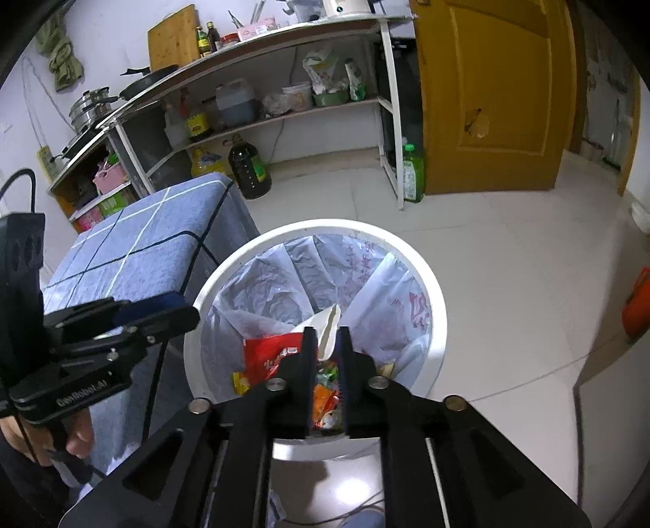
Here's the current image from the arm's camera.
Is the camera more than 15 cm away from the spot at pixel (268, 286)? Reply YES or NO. YES.
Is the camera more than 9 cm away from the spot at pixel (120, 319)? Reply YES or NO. YES.
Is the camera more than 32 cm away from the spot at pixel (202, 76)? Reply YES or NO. YES.
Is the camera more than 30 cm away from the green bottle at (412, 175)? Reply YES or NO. YES.
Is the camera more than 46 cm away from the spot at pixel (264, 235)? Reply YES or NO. NO.
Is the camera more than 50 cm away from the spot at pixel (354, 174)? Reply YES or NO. YES.
